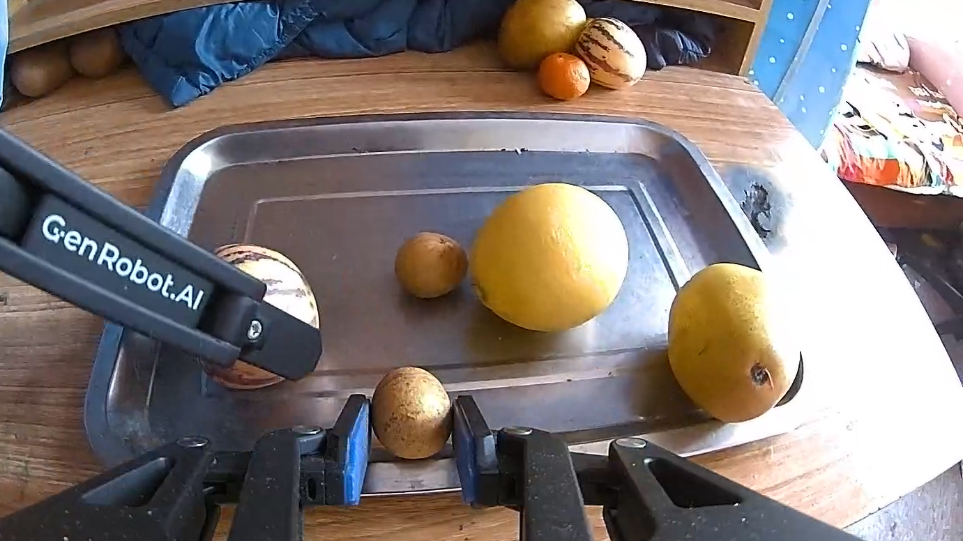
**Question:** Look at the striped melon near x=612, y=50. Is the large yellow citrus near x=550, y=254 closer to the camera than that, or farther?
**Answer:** closer

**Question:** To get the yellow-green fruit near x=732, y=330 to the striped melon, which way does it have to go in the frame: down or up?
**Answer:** up

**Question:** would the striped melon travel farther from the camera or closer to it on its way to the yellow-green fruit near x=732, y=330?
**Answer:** closer

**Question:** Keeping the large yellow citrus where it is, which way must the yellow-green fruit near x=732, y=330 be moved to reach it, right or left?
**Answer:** left

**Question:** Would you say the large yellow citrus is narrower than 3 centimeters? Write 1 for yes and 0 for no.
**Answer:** 0

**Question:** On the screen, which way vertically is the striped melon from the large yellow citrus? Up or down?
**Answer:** up

